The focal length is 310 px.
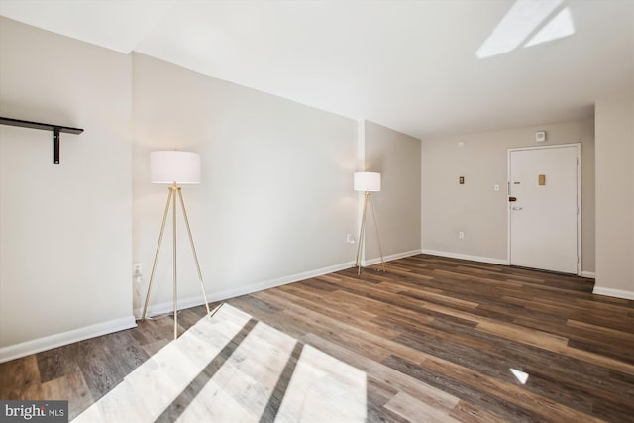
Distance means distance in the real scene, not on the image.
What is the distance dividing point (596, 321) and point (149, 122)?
14.9 feet

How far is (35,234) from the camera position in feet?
7.53

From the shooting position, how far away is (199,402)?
169 cm

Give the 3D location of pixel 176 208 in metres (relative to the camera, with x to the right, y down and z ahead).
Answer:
(-1.39, -0.03, 3.12)

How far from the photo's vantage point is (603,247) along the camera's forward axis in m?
3.82

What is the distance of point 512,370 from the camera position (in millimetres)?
2041

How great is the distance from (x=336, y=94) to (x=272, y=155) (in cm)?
109

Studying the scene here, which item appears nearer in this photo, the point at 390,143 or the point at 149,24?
the point at 149,24

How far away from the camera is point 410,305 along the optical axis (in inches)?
130

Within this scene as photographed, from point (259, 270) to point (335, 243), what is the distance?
1.44m

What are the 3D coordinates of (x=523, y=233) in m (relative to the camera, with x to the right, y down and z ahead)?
(3.51, 0.37, 5.36)

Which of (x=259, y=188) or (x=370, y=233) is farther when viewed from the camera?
(x=370, y=233)

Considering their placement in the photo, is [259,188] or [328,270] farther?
[328,270]

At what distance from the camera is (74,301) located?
2.46 m

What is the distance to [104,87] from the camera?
261 cm

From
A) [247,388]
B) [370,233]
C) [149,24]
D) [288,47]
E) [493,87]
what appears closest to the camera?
[247,388]

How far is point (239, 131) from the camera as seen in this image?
11.8ft

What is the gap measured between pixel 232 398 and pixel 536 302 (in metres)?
3.37

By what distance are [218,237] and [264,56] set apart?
1.87 m

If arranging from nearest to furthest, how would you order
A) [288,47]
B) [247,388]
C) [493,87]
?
[247,388]
[288,47]
[493,87]

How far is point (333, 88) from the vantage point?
3703 mm

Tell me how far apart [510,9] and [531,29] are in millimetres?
395

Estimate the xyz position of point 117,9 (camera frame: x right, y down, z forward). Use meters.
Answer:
(-1.31, -1.33, 2.07)
